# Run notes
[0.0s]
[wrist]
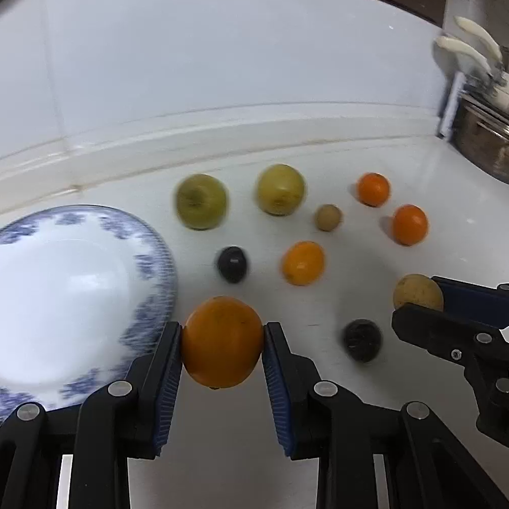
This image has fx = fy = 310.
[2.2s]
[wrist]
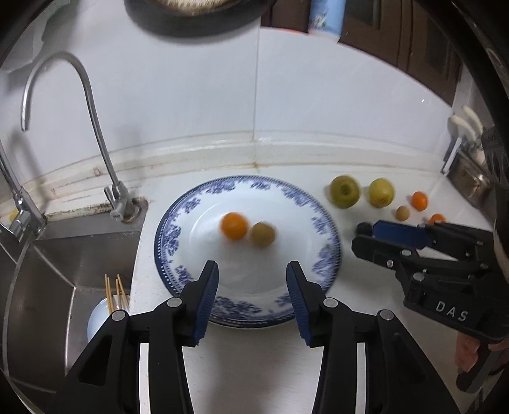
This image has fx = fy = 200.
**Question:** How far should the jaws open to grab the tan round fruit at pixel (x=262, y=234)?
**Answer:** Approx. 0.027 m

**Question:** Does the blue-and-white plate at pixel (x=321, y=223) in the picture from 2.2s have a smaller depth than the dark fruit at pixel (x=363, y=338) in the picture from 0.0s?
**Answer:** No

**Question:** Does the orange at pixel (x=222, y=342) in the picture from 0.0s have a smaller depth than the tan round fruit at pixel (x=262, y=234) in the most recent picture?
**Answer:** Yes

